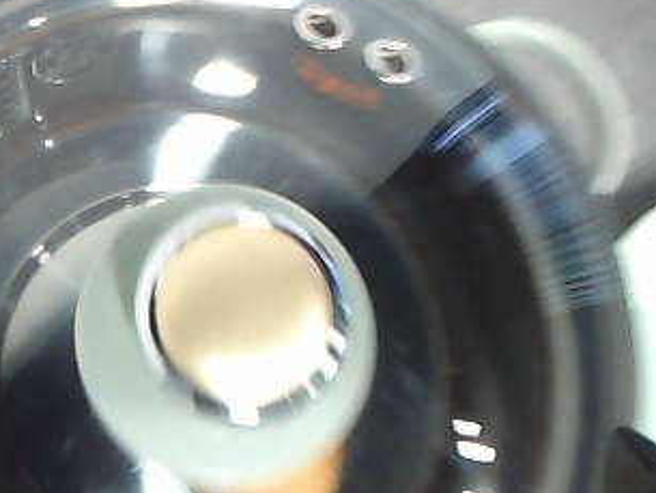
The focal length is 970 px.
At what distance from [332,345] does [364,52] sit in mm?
103

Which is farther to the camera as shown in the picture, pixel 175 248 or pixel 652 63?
pixel 652 63

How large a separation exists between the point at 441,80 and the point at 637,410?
0.357 ft

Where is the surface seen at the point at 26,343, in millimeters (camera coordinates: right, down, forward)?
(-109, 35, 351)

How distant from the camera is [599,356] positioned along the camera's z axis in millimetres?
287

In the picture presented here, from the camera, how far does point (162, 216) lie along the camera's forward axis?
22.2 cm

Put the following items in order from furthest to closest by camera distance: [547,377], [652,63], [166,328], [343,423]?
[652,63] > [547,377] > [343,423] > [166,328]

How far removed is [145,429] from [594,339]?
13.8 centimetres

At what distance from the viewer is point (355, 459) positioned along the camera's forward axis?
1.191ft

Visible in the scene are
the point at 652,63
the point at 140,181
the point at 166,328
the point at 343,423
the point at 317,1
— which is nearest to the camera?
the point at 166,328

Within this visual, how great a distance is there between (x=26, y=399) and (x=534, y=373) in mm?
177

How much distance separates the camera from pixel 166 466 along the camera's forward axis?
0.221 meters

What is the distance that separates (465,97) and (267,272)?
0.363 feet

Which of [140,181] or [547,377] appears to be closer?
[547,377]

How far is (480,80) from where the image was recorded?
0.289m

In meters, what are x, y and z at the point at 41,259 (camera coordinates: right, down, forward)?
(-0.105, 0.005, 0.355)

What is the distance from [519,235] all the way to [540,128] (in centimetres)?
3.5

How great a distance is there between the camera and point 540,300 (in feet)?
0.998

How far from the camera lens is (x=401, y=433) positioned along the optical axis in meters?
0.364

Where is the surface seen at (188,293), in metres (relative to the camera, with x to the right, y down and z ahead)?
(-0.029, 0.010, 0.204)

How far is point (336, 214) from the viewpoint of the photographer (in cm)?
36.9

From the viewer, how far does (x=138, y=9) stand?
0.284 meters

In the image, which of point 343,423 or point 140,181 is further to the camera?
point 140,181
